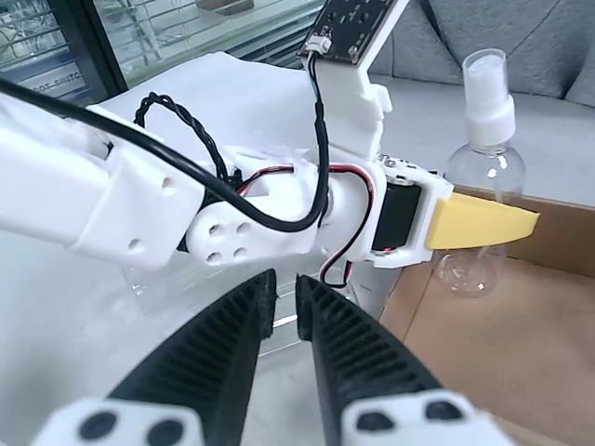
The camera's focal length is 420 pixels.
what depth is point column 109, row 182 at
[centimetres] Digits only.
12.4

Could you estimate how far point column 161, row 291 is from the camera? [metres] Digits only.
0.307

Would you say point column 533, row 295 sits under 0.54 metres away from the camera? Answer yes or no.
Yes.

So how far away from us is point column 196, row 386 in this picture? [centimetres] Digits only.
8.4

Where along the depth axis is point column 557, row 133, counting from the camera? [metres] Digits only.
0.382

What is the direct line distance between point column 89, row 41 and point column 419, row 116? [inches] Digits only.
19.0

